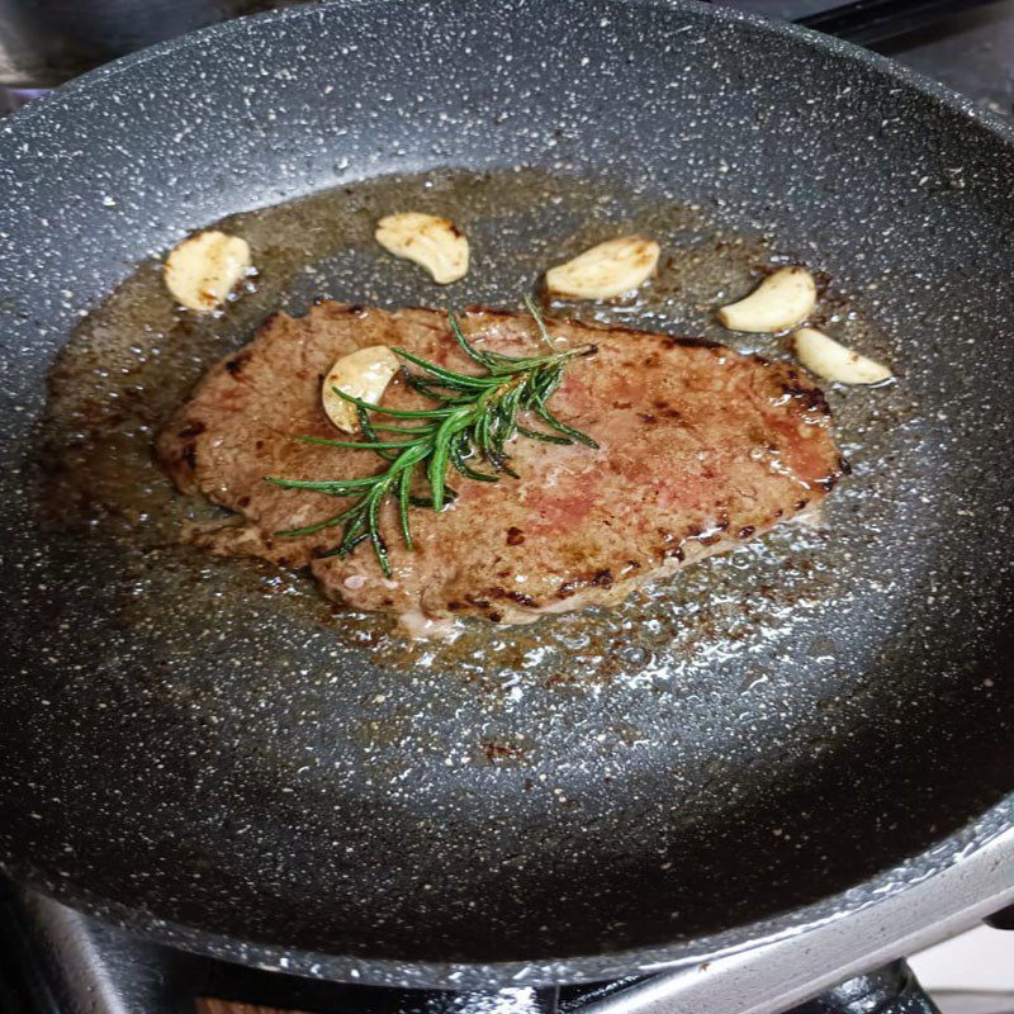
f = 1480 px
[request] Is the breadth of the rosemary sprig smaller than 6 cm? Reply YES or NO.
[reply] YES
[request] open gripper how much for the sliced garlic clove at (605,270)?
[reply] My estimate is 1.5 cm.
[request] For the log: distance between the sliced garlic clove at (605,270) and the steak at (558,506)?
[reply] Around 8.1 cm.
[request] What is the true length of the sliced garlic clove at (605,270), not its size in pixels?
[reply] About 3.2 cm.
[request] What is the length of the rosemary sprig at its widest or tallest, whichever is longer?
[reply] Somewhere around 8.8 cm.
